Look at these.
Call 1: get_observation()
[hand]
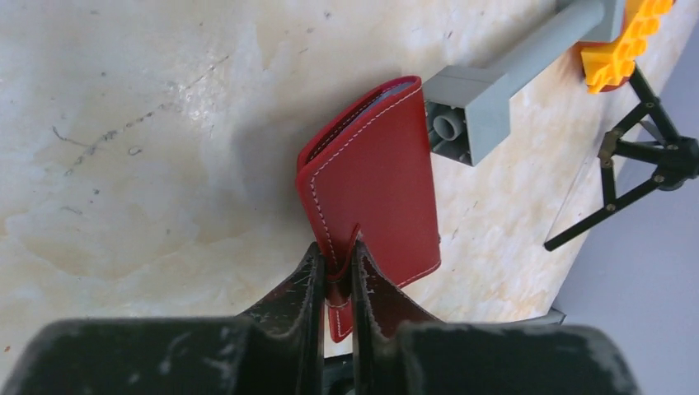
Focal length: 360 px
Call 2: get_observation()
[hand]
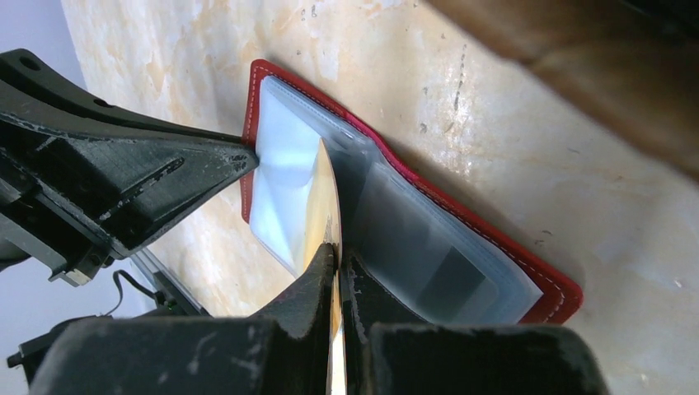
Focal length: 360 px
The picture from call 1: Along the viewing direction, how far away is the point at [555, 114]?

0.258 metres from the camera.

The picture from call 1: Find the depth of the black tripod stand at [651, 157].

0.292 metres.

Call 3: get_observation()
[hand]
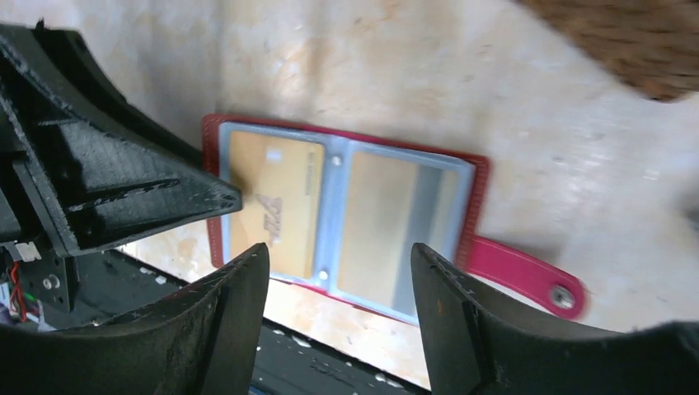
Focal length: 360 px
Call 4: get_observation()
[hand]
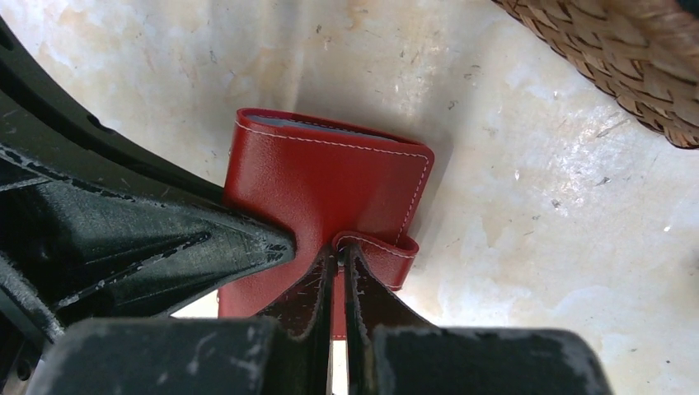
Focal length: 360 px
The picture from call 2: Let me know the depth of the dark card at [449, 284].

Somewhere near 0.117 metres.

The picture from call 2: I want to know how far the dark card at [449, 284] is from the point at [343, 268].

About 0.035 metres apart.

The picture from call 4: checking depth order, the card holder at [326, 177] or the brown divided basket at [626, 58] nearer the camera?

Going with the brown divided basket.

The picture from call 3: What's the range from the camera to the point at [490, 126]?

I'd say 0.168 metres.

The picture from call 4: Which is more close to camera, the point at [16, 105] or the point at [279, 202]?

The point at [16, 105] is nearer.

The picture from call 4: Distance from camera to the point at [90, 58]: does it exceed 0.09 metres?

yes

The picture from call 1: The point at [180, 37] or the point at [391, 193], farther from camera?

The point at [391, 193].

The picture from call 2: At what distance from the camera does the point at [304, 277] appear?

Around 0.102 metres.

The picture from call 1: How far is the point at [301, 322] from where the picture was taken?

It's 0.070 metres away.

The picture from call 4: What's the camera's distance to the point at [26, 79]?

Somewhere near 0.102 metres.

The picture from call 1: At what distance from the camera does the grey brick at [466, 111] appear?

0.143 metres or so.

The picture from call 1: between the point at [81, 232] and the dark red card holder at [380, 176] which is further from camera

Probably the dark red card holder at [380, 176].

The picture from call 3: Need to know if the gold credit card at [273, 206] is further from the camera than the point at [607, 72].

yes

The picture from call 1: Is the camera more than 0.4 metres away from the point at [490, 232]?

no

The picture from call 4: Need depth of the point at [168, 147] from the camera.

Its depth is about 0.191 metres.

